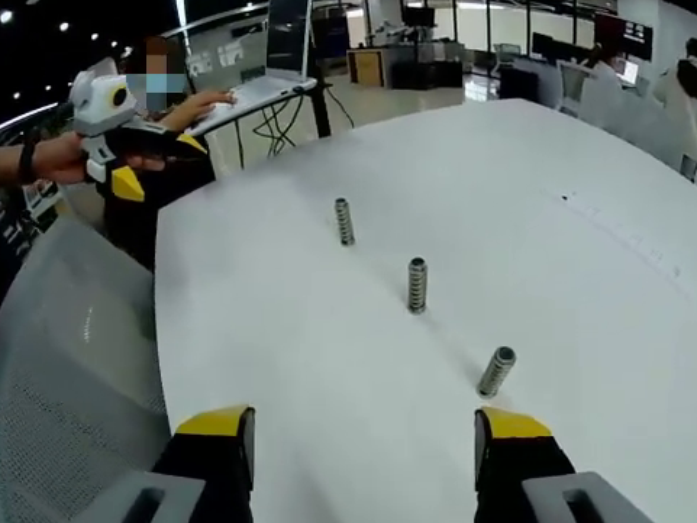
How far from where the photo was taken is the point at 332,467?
18.3cm

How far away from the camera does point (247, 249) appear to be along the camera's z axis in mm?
390

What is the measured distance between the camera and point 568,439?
0.16 meters

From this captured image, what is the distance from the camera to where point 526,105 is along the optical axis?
83.0cm

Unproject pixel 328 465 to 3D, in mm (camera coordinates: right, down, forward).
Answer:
(-16, 146, 184)

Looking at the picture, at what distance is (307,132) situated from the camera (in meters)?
2.74

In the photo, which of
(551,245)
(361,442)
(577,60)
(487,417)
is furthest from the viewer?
(577,60)

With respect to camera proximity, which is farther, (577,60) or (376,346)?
(577,60)

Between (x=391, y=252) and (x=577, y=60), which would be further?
(x=577, y=60)

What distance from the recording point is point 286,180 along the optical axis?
0.53m

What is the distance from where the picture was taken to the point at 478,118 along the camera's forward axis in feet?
2.31

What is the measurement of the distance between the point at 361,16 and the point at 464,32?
189.8 cm

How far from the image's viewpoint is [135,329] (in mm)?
314

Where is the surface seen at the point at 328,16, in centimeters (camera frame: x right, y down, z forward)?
(-41.9, -453.6, 432.3)

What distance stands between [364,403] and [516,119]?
0.83m

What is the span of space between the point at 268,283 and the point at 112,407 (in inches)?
8.96

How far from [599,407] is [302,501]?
0.25m

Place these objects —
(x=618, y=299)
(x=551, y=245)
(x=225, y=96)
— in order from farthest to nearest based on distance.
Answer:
1. (x=225, y=96)
2. (x=551, y=245)
3. (x=618, y=299)

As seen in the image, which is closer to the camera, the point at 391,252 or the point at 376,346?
the point at 376,346

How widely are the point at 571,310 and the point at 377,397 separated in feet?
0.69

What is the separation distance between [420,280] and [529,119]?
2.533 ft

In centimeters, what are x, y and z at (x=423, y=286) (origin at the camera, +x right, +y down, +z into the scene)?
(6.4, 2.1, 25.5)

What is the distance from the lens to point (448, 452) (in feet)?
0.58
